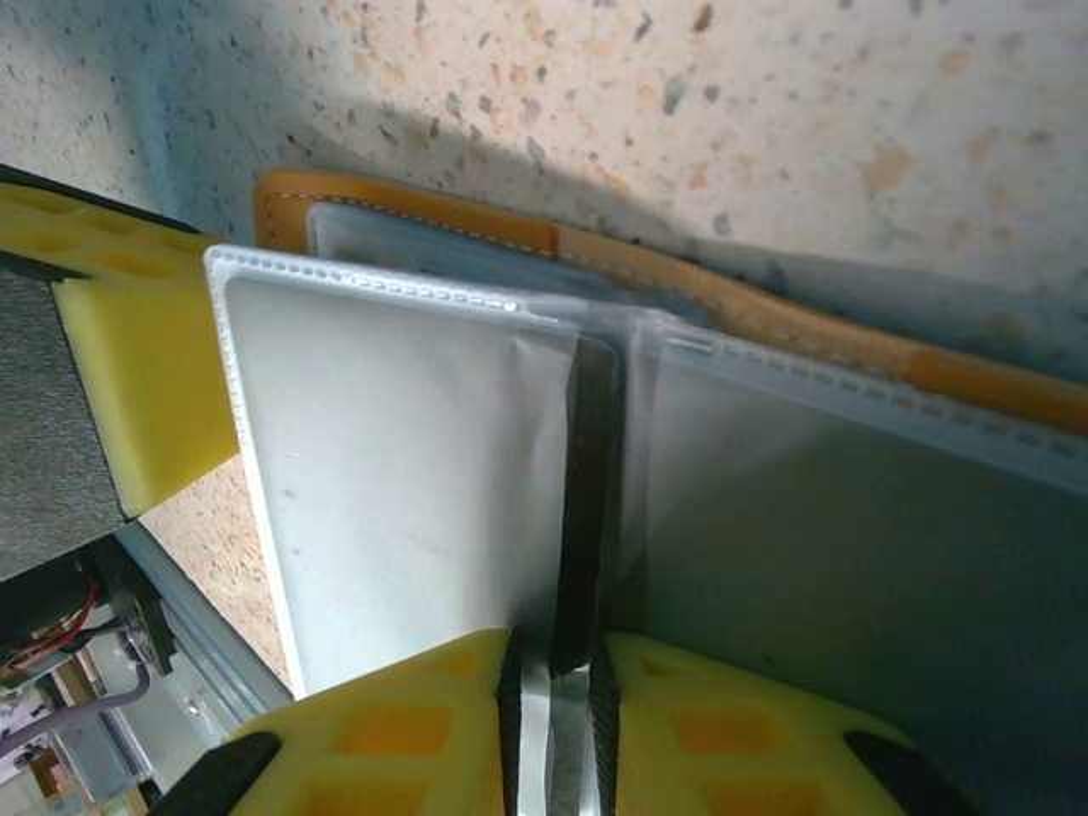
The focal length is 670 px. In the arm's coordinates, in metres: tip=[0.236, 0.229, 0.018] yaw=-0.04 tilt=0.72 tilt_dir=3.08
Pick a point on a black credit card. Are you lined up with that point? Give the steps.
Black credit card: at (587, 493)
Going straight down, the gripper lands at: (556, 662)
Gap right in the image ≈ 0.005 m
Gap up in the image ≈ 0.029 m
Image right, in the arm's axes = (cos(yaw), sin(yaw)) = (cos(-0.04), sin(-0.04)) = (0.999, -0.040)
Image up, in the arm's axes = (-sin(yaw), cos(yaw)) = (0.040, 0.999)
Move = gap right × image right + gap up × image up = 0.005 × (0.999, -0.040) + 0.029 × (0.040, 0.999) = (0.006, 0.029) m
Target = tip + move = (0.236, 0.229) + (0.006, 0.029) = (0.242, 0.258) m
Length of the move = √(0.006² + 0.029²) = 0.030 m
Lined up (within 0.02 m)? 0.030 ≥ 0.02, so no
